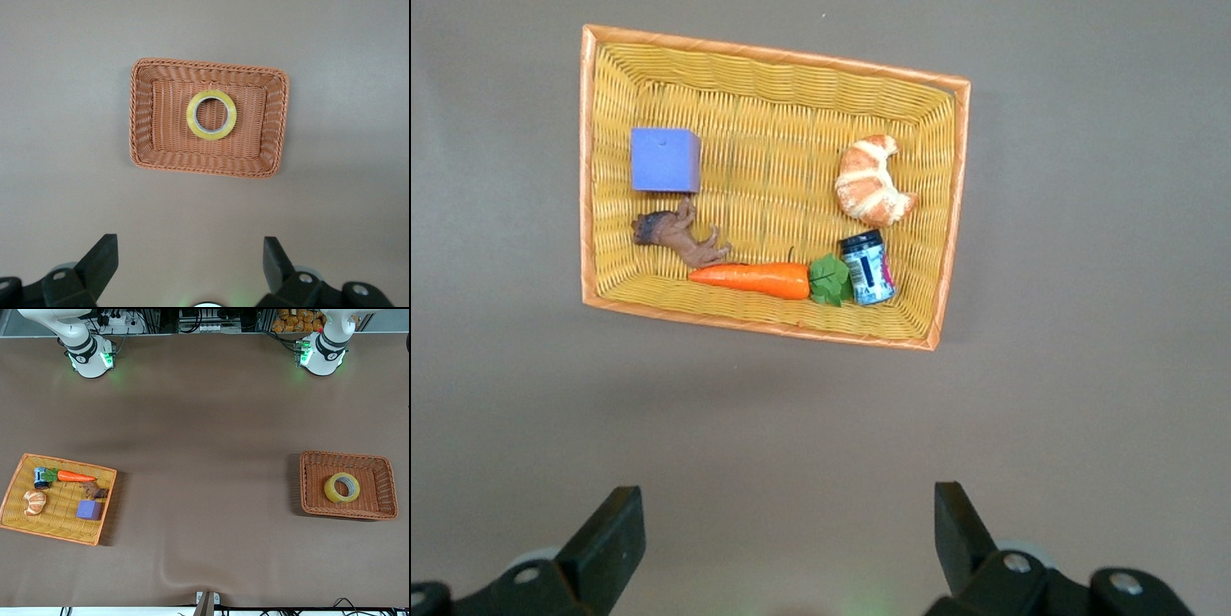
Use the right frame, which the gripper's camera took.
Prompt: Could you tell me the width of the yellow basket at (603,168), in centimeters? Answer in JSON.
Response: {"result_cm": 39.4}

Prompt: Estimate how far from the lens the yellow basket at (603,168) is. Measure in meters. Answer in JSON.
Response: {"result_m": 0.526}

